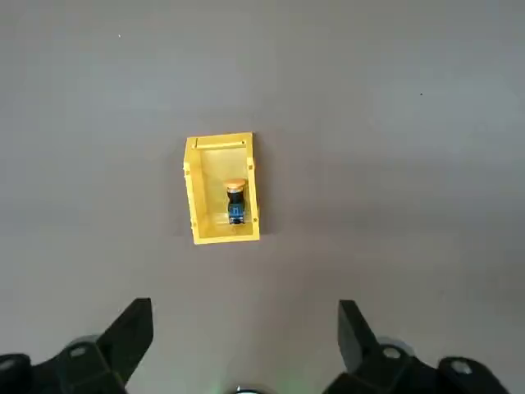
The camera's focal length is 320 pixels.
how far is the yellow box near (197, 198) off the gripper centerline, left or right, in inches?
=> 4.5 inches left
how far do the fingers have to go forward to get to the yellow box near (197, 198)
Use inches.
=> 15.8 inches
Along the tool's up/down axis, how far is the yellow box near (197, 198) from the gripper's pointing line, in inches?
=> 0.2 inches up
